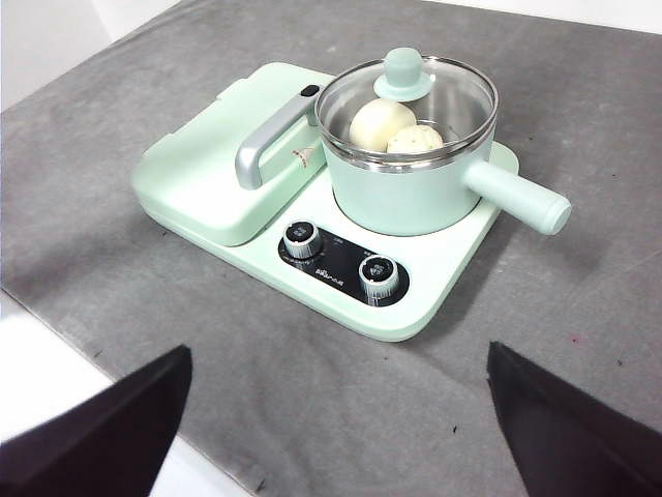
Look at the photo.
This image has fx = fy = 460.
Can you tell if the buns at (396, 128) is more than 0.69 m away from the camera?
A) No
B) Yes
A
Tell me the distance from the viewpoint to the grey bench at (124, 249).
A) 0.545 m
B) 1.185 m
C) 0.804 m
A
Can you estimate how far the grey bench at (124, 249) is from the buns at (396, 128)?
A) 0.164 m
B) 0.342 m
C) 0.078 m
B
